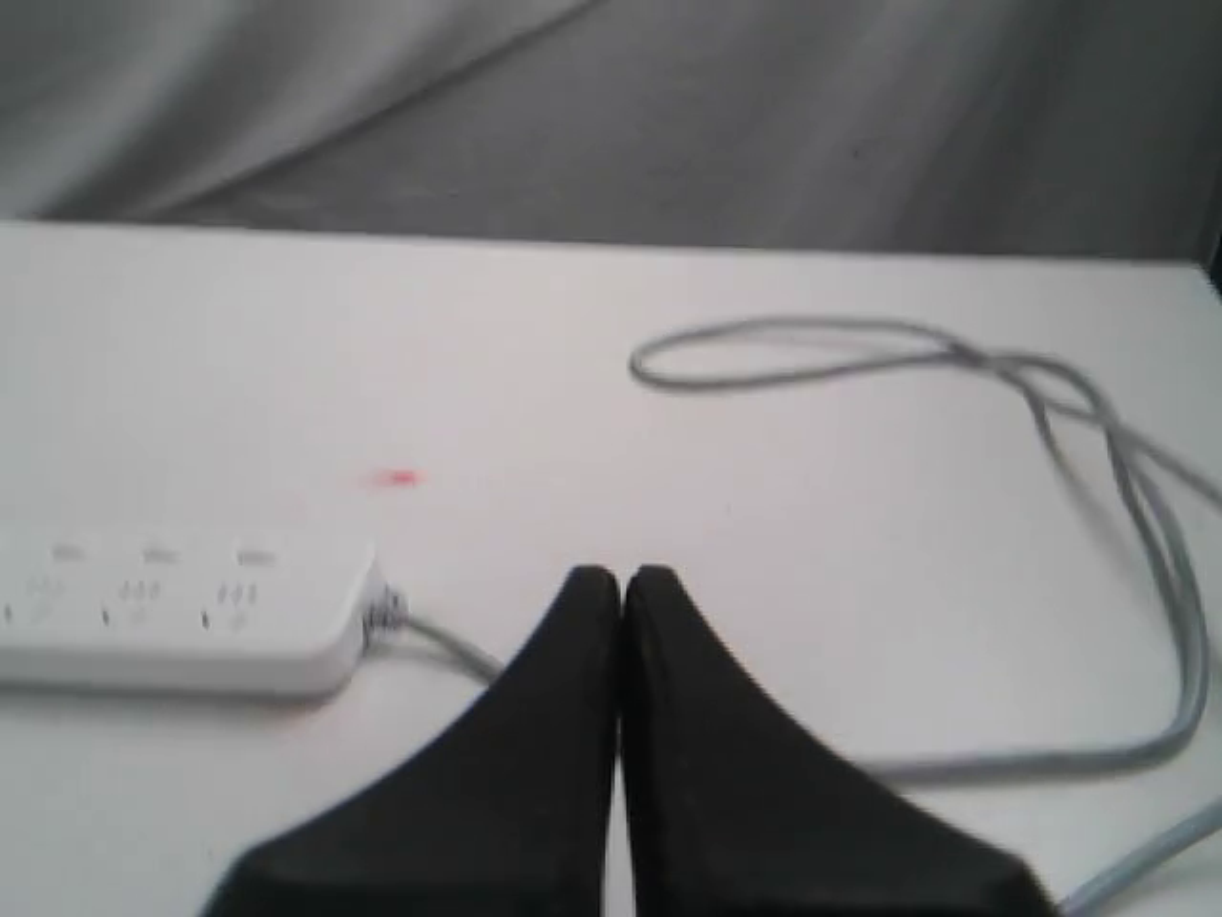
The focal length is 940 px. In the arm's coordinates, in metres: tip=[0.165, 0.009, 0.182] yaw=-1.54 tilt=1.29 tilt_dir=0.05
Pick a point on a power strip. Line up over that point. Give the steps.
Power strip: pixel (104, 610)
Going straight down, the gripper lands: below the picture
Offset right in the picture ≈ -0.210 m
Offset up in the picture ≈ 0.185 m
Picture right, in the arm's axes = (cos(yaw), sin(yaw)) = (cos(-1.54), sin(-1.54)) = (0.031, -1.000)
Picture up, in the arm's axes = (-sin(yaw), cos(yaw)) = (1.000, 0.031)
Move = offset right × picture right + offset up × picture up = -0.210 × (0.031, -1.000) + 0.185 × (1.000, 0.031) = (0.178, 0.216) m
Goal = tip + move = (0.165, 0.009) + (0.178, 0.216) = (0.343, 0.225) m
Length of the move = √(0.178² + 0.216²) = 0.280 m
Lined up to begin with (within 0.02 m)? 0.280 ≥ 0.02, so no
